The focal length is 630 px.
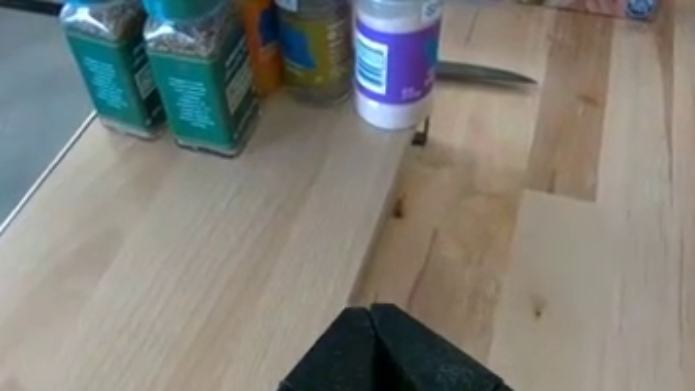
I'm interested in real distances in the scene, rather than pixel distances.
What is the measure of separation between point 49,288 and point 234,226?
0.328 feet

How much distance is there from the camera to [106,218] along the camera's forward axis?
341 mm

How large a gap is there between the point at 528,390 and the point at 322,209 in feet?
0.46

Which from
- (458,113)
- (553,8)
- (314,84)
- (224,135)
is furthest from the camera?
(553,8)

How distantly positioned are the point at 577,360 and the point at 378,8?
0.21 meters

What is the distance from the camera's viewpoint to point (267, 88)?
399 mm

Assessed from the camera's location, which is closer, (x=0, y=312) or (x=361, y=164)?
(x=0, y=312)

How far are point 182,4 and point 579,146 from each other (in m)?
0.27

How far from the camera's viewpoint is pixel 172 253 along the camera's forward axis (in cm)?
32.4

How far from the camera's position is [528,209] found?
0.40 meters

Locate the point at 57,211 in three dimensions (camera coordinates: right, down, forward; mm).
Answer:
(-164, 9, 346)

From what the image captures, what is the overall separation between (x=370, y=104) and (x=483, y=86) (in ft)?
0.45

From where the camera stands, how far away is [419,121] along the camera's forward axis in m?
0.38

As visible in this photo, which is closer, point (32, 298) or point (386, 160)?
point (32, 298)

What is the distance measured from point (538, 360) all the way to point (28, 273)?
10.62 inches

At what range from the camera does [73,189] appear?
35.6cm

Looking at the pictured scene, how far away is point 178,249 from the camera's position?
1.069 feet

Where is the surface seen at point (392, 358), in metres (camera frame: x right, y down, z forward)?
(0.006, 0.022, 0.084)

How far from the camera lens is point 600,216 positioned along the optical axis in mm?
390

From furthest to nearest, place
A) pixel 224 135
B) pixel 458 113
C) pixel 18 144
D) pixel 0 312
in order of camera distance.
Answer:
pixel 18 144, pixel 458 113, pixel 224 135, pixel 0 312

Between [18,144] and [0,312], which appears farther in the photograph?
[18,144]

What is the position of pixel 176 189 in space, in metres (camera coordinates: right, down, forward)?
(-0.098, -0.003, 0.353)

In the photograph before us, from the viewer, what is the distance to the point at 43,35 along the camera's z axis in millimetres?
1940
